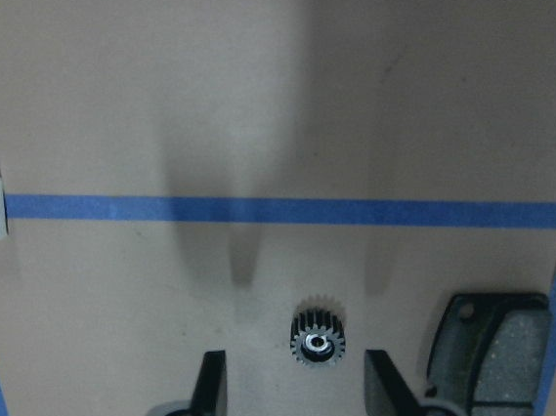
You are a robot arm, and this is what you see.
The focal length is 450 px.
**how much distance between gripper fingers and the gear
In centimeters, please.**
Roughly 2.5 centimetres.

